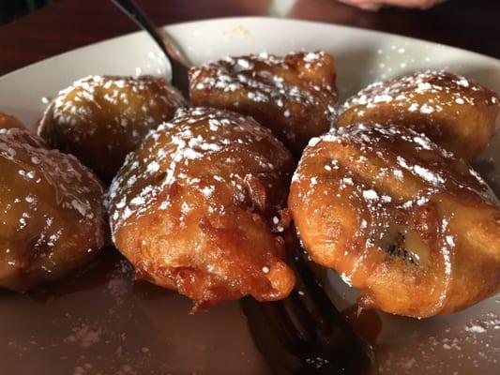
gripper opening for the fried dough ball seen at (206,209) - 0.05 metres
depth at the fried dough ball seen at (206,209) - 0.28 metres
